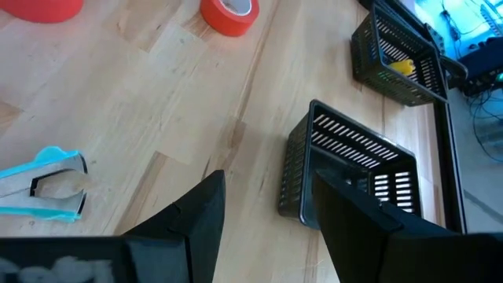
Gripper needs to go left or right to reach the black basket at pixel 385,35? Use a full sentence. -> To reach the black basket at pixel 385,35, the hand has to go right.
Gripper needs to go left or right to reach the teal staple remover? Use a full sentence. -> To reach the teal staple remover, the hand has to go left.
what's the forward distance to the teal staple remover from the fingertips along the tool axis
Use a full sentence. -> Looking down the gripper's axis, the fingertips are behind the teal staple remover by 42 mm.
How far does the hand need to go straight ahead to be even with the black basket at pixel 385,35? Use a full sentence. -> Ignoring sideways offset, the black basket at pixel 385,35 is ahead of the fingertips along the approach axis by 346 mm.
